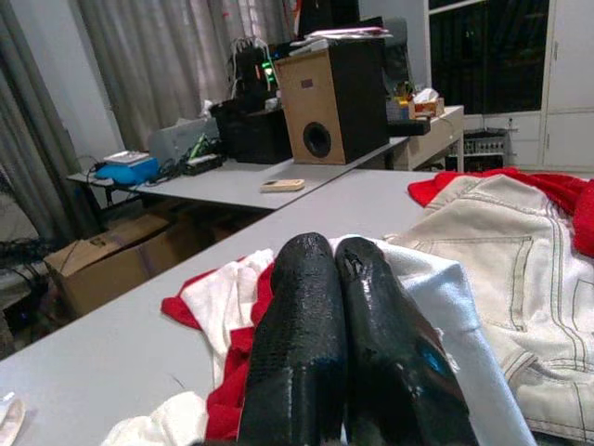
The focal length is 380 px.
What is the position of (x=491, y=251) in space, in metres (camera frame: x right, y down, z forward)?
(0.245, 0.034, 0.480)

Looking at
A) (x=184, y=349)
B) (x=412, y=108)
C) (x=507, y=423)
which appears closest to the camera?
(x=507, y=423)

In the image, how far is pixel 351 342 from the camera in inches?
2.49

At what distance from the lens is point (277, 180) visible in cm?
108.6

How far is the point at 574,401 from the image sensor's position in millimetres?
276

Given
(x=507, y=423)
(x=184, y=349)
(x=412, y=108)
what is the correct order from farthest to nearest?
(x=412, y=108), (x=184, y=349), (x=507, y=423)

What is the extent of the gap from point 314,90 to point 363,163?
0.254 metres

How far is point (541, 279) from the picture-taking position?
42.5cm

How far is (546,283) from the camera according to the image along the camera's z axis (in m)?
0.421

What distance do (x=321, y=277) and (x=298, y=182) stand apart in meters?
0.913

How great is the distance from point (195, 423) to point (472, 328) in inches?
12.75

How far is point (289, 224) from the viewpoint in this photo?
30.87 inches

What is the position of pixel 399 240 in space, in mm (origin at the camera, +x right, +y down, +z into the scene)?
(148, 23, 559)

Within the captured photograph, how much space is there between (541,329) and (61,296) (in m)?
1.323

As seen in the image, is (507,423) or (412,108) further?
(412,108)

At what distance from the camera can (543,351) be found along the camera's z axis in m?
0.338

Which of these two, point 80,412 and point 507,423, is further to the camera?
point 80,412

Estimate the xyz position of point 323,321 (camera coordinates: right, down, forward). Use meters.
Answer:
(0.004, 0.016, 0.063)

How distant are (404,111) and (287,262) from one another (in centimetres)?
138.3

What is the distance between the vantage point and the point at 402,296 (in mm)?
71

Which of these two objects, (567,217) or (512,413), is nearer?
(512,413)

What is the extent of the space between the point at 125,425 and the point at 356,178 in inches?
29.34

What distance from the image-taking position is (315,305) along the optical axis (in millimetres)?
66
